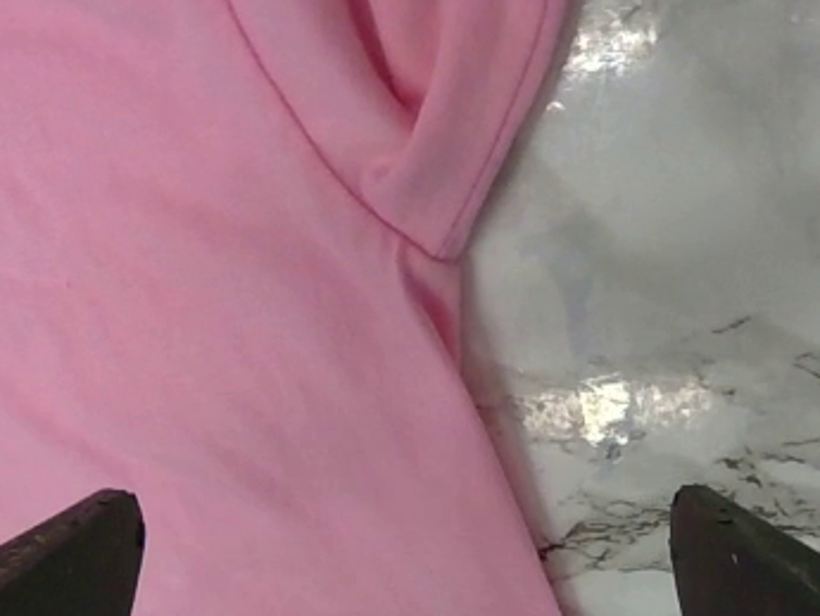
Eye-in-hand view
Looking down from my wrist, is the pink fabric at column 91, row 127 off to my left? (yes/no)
yes

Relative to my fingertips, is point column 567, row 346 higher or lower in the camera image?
higher

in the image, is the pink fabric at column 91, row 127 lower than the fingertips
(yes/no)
no

